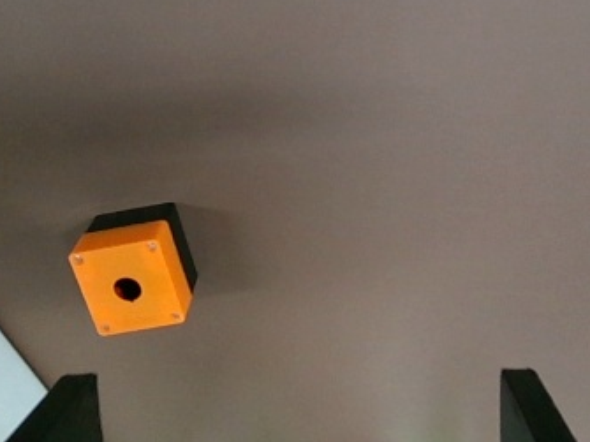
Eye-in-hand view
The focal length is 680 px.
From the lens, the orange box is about 21 in away.
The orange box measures 4 in across.
